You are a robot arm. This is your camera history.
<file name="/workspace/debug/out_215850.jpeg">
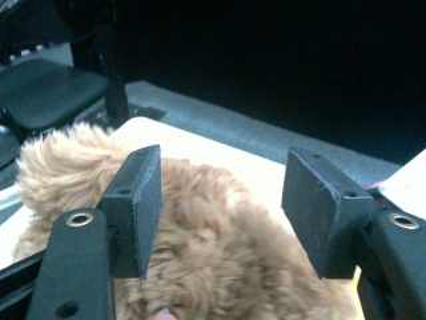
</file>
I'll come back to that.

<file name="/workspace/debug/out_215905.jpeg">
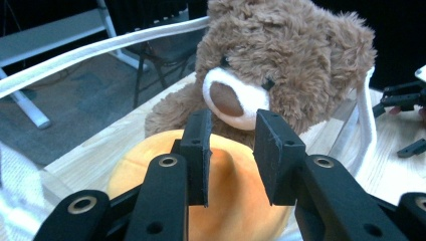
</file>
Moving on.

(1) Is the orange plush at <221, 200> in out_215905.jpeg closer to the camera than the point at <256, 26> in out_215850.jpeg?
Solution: yes
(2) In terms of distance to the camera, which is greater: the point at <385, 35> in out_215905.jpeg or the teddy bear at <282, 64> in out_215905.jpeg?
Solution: the point at <385, 35> in out_215905.jpeg
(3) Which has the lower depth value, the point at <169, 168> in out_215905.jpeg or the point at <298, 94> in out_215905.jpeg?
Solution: the point at <169, 168> in out_215905.jpeg
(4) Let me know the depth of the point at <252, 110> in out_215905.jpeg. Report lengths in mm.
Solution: 164 mm
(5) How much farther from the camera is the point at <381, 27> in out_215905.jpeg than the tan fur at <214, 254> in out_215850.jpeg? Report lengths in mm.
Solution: 938 mm
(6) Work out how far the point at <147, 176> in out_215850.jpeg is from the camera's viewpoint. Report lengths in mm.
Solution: 78 mm
